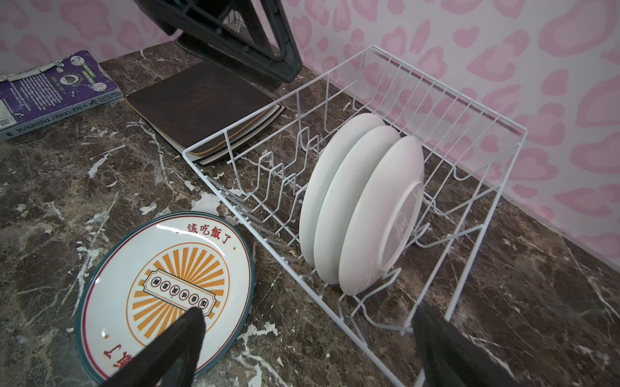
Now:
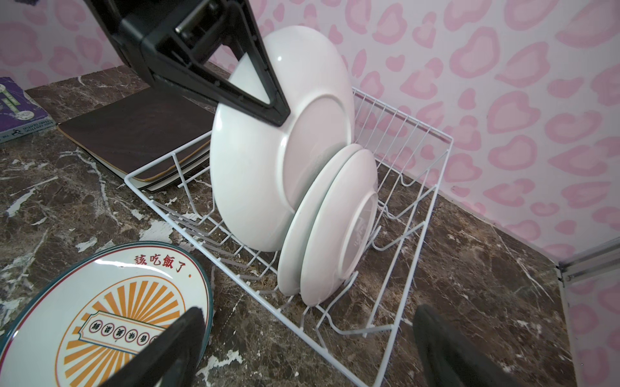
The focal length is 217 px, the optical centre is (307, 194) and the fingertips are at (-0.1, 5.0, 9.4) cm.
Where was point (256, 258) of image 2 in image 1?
[295, 239]
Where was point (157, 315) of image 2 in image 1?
[205, 280]
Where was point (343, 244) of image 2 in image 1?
[383, 237]
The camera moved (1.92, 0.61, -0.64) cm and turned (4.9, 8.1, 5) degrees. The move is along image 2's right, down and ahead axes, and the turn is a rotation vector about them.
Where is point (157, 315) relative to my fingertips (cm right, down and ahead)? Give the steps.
Same point in image 1: (205, 280)
Lens distortion: small
With the camera's turn undone = (205, 280) rotated by (-4.9, -8.1, -5) degrees = (169, 322)
Shift in x = 169 − 157 = 12 px
Pixels from centre = 169 − 307 = -138 px
Depth = (focal length × move right − pixels from centre × move ahead) ÷ shift = (217 × 1.92 − (-138) × (-0.64)) ÷ 12 = (416.64 − 88.32) ÷ 12 = 328.32 ÷ 12 = 27.4 cm
Right of the camera ≈ -19.2 cm
Down from the camera ≈ 14.4 cm
Offset = (right, down, depth) − fingertips = (-19.2, 14.4, 27.4) − (-0.1, 5.0, 9.4) = (-19.1, 9.4, 18.0) cm
Would closing now pinch that exact spot? no
